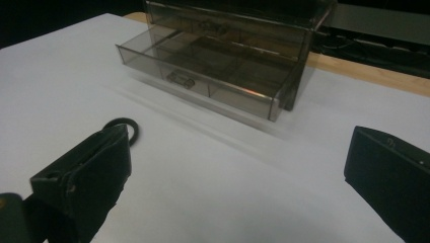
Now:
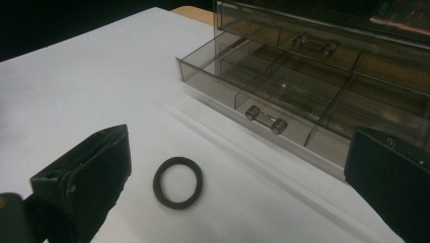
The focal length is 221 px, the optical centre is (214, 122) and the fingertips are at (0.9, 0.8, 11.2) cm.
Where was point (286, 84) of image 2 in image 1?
[204, 61]
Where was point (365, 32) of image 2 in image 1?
[240, 15]
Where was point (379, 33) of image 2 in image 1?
[249, 16]
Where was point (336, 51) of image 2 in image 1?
[227, 30]
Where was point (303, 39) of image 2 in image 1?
[207, 25]
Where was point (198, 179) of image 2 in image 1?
[135, 130]
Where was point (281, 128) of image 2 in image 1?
[190, 84]
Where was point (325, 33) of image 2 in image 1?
[219, 19]
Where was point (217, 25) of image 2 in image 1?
[149, 20]
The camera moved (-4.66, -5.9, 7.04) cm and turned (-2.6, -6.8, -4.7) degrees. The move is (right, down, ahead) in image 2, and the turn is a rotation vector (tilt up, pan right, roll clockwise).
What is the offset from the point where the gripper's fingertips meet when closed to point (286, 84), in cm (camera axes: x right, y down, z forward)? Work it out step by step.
Same point in image 1: (204, 61)
Lens distortion: small
Without the rotation = (204, 61) rotated by (2.6, 6.8, 4.7) degrees = (236, 50)
Disparity in x = 236 - 286 = -50 px
Pixels from centre = 236 - 214 = 22 px
Depth = (focal length × move right - pixels from centre × move ahead) / disparity = (221 × (-4.66) - 22 × 7.04) / (-50) = (-1029.86 - 154.88) / (-50) = -1184.74 / (-50) = 23.7 cm
Right of the camera = (x - centre x) × depth / focal length = (286 - 214) × 23.7 / 221 = 7.7 cm
Down from the camera = (y - centre y) × depth / focal length = (84 - 122) × 23.7 / 221 = -4.1 cm
From the fingertips = (right, down, depth) - fingertips = (7.7, -4.1, 23.7) - (0.9, 0.8, 11.2) = (6.8, -4.9, 12.5) cm
Between the fingers? no
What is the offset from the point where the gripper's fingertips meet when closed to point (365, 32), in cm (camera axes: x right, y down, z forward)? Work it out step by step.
Same point in image 1: (240, 15)
Lens distortion: small
Without the rotation = (240, 15) rotated by (2.6, 6.8, 4.7) degrees = (278, 3)
Disparity in x = 278 - 365 = -87 px
Pixels from centre = 278 - 214 = 64 px
Depth = (focal length × move right - pixels from centre × move ahead) / disparity = (221 × (-4.66) - 64 × 7.04) / (-87) = (-1029.86 - 450.56) / (-87) = -1480.42 / (-87) = 17.0 cm
Right of the camera ≈ 11.8 cm
Down from the camera ≈ -7.0 cm
From the fingertips = (right, down, depth) - fingertips = (11.8, -7.0, 17.0) - (0.9, 0.8, 11.2) = (10.9, -7.8, 5.8) cm
Between the fingers? no
